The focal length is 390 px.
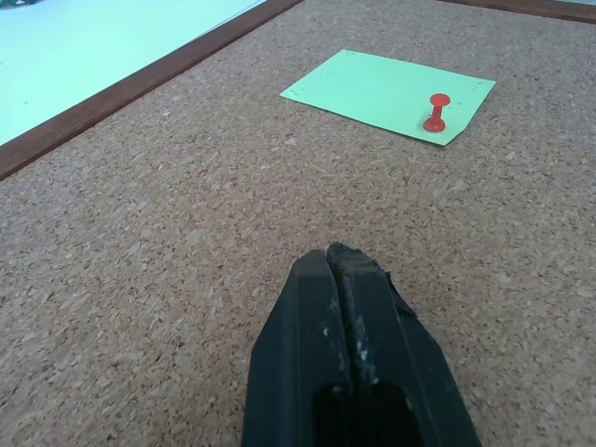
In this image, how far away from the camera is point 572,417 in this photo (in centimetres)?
8.0

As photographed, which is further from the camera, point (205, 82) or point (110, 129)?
point (205, 82)

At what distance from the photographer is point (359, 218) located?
0.121 meters

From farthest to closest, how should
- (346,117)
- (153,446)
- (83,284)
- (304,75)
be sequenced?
(304,75), (346,117), (83,284), (153,446)

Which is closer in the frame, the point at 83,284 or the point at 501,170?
the point at 83,284

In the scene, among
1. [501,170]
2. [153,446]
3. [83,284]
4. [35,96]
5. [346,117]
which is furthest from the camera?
[35,96]

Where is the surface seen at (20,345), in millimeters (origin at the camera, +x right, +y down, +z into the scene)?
(-72, 31, 99)

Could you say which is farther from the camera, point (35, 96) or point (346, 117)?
point (35, 96)

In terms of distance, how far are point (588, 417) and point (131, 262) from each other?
118 millimetres

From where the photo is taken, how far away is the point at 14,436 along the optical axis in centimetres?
8.4

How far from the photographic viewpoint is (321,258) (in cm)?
9.4

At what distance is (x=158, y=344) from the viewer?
9.7 centimetres

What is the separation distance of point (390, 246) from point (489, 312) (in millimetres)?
31

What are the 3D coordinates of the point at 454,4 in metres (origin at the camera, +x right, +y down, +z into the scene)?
(0.093, -0.130, 0.230)

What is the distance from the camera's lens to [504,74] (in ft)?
0.567

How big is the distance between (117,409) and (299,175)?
0.286 feet

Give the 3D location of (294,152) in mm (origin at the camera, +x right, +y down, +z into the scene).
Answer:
(-1, -26, 145)

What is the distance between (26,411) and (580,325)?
132 millimetres

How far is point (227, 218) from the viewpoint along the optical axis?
12.4 cm

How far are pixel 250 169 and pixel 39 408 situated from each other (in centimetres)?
9.1

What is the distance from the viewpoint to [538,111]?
6.02 inches

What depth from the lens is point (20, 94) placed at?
8.47 inches

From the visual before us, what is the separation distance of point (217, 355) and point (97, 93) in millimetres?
146
